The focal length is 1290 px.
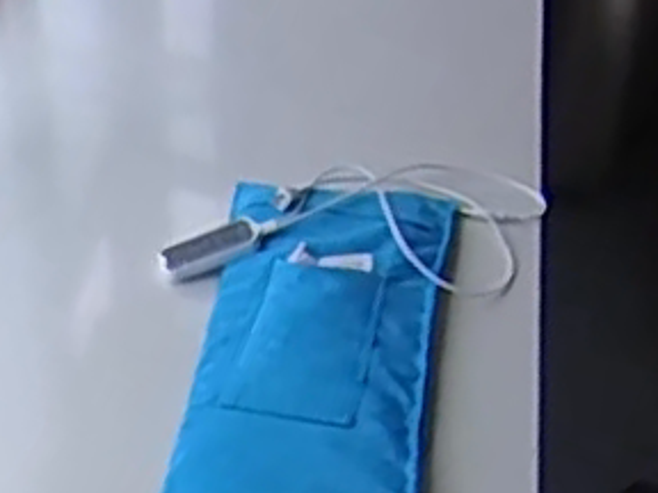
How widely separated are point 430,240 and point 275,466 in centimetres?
42.4

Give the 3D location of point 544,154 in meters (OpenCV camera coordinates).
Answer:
(0.397, -0.173, 2.493)

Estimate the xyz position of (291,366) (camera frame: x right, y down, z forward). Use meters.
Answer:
(-0.041, 0.127, 1.366)

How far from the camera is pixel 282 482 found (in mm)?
1246

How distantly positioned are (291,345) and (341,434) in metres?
0.137

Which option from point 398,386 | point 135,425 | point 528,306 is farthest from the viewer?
point 135,425

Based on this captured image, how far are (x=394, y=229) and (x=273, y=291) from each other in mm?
175

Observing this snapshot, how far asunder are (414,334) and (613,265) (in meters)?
0.709

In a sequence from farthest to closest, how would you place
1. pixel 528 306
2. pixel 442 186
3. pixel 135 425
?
pixel 135 425 > pixel 442 186 > pixel 528 306

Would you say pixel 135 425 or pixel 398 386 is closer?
pixel 398 386

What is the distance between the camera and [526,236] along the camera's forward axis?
1596 mm

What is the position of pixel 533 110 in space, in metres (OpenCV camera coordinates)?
(0.376, -0.254, 2.491)

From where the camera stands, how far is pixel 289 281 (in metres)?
1.467

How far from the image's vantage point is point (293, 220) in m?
1.557

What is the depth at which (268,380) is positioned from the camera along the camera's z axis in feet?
4.435

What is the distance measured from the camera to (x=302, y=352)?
1382mm

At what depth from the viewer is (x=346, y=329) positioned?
140.3 cm

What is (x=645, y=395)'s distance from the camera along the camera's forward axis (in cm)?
184.4

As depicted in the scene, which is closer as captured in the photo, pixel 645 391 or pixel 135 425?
pixel 645 391

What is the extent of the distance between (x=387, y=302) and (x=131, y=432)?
1202 mm

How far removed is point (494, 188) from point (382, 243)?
0.212 meters

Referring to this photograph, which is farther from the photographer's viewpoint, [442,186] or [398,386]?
[442,186]

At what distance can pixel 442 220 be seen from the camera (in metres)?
1.612
